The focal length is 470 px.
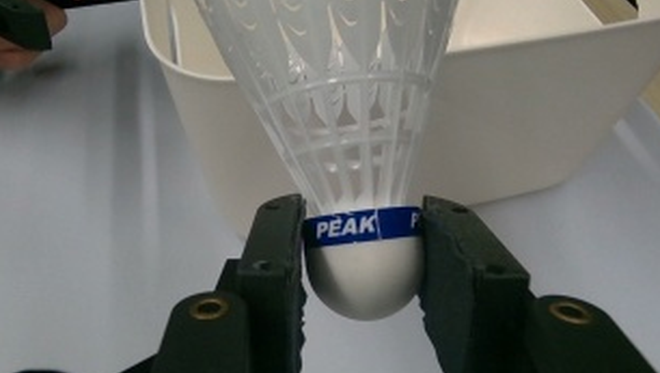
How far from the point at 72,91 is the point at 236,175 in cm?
21.7

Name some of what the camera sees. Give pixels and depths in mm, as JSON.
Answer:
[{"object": "white shuttlecock", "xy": [348, 102], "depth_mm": 87}]

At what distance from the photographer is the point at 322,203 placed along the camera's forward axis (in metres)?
0.091

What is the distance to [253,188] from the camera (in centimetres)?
23.9

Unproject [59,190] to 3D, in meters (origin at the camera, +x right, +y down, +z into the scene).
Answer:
(-0.183, 0.003, 0.310)

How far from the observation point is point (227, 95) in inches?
7.02

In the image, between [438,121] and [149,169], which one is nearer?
[438,121]

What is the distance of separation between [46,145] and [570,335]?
361mm

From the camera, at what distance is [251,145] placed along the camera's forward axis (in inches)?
8.18

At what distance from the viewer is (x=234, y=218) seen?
0.885ft

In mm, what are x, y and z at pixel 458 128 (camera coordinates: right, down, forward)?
(62, -28, 231)

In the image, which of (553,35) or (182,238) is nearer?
(553,35)

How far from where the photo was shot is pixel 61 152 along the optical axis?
328mm

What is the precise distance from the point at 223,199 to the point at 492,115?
144 millimetres

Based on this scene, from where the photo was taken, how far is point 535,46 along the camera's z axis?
0.195 meters

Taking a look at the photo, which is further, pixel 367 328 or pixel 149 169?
pixel 149 169

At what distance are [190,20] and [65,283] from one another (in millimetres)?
180

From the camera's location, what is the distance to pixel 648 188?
0.337 m
